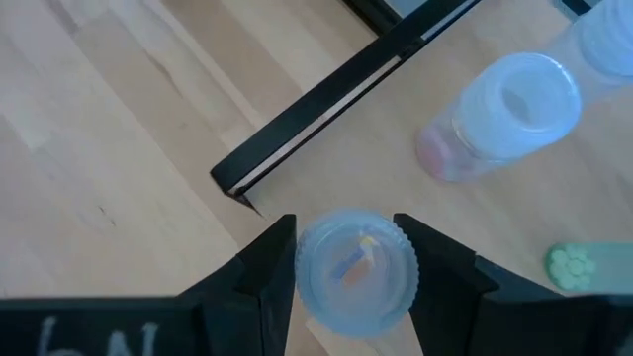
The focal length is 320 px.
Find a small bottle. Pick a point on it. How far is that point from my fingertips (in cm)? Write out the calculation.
Where the fingertips would meet: pixel (346, 229), depth ≈ 10.9 cm
Small bottle: pixel (512, 113), depth ≈ 10.0 cm
Forward = object depth - fingertip depth = 10.0 - 10.9 = -0.9 cm
Right of the fingertips ≈ 5.2 cm
Down from the fingertips ≈ -3.8 cm
Distance = sqrt(forward^2 + right^2 + down^2) = sqrt((-0.9)^2 + 5.2^2 + (-3.8)^2) = 6.5 cm
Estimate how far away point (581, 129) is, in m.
0.161
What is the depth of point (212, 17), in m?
0.333
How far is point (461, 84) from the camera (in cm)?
16.5
